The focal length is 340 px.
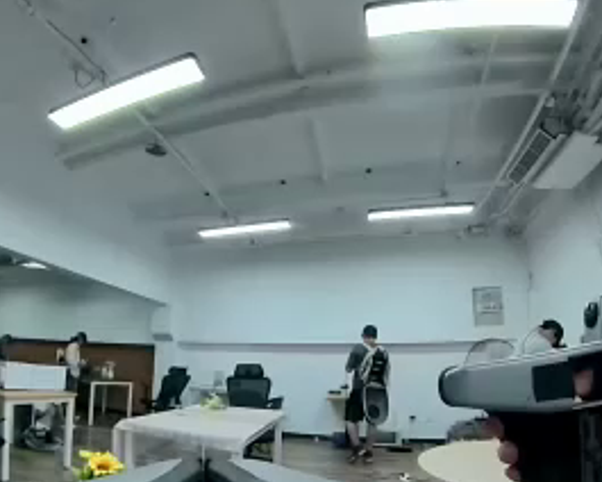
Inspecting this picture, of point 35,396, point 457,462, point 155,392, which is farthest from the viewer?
point 155,392

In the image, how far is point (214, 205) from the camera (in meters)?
4.933

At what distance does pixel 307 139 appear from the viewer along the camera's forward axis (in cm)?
394.3

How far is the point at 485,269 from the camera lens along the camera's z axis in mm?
5229

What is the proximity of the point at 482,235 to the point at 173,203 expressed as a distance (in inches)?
187.41

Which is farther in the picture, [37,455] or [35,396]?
[37,455]

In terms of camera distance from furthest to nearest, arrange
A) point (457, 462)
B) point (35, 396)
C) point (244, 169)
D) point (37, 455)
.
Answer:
point (244, 169)
point (37, 455)
point (35, 396)
point (457, 462)

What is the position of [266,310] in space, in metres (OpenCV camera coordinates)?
(-0.515, 1.092, 5.372)

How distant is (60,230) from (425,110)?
423.3 cm

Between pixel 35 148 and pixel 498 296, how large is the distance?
254.37 inches

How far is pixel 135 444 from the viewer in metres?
1.720

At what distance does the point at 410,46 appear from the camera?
2.916m

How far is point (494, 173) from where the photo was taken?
4547 millimetres

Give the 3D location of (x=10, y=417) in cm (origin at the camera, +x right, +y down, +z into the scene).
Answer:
(-227.5, 140.4, 185.8)

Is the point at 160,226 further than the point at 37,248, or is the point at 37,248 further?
the point at 160,226

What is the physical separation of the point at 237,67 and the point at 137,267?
3.305m

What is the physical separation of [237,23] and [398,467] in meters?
4.798

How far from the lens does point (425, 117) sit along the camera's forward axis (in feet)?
11.999

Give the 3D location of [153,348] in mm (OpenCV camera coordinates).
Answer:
(-2497, 1861, 5320)

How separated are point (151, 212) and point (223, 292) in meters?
1.772

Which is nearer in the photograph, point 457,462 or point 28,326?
point 457,462

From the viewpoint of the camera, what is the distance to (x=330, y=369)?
4.984 m

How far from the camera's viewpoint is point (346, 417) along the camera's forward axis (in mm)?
4266
